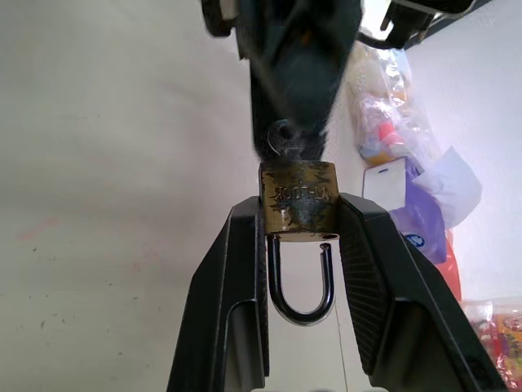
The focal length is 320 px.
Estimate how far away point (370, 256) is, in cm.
6.7
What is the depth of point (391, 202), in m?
0.352
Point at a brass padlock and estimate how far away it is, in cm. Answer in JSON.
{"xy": [299, 192], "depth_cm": 9.4}
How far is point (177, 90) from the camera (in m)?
0.219
